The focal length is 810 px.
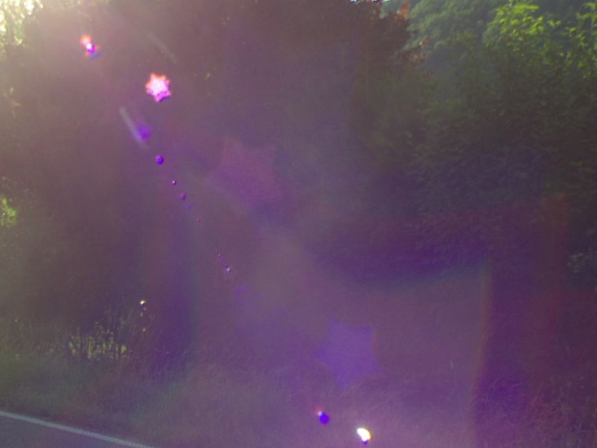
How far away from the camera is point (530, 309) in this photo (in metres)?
8.98

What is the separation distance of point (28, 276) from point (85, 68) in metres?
3.17

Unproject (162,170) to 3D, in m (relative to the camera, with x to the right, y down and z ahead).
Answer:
(-2.22, -0.84, 13.02)

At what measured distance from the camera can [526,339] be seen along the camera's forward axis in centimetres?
921

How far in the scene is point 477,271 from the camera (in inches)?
354

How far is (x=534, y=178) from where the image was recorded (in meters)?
8.47

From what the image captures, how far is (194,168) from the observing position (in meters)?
11.5

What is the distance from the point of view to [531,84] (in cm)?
873

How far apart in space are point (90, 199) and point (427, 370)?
4950mm

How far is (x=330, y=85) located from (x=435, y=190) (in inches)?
95.3

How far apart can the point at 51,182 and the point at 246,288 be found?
10.1 ft

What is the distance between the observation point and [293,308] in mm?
11039

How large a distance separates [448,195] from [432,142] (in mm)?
968

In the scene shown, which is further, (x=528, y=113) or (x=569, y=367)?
(x=569, y=367)

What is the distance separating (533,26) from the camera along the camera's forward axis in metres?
8.48

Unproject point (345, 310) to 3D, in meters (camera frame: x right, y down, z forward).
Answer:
(0.58, 1.09, 10.56)

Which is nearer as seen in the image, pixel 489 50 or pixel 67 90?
pixel 489 50

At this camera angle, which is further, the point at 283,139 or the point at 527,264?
the point at 283,139

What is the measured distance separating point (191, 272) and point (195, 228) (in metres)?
1.18

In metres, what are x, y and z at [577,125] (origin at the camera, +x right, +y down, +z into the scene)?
(2.73, -0.95, 8.45)

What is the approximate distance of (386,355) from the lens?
10.3 metres

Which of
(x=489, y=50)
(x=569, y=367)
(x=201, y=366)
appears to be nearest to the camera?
(x=569, y=367)

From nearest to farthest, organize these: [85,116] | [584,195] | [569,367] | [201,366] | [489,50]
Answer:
[584,195], [569,367], [489,50], [85,116], [201,366]
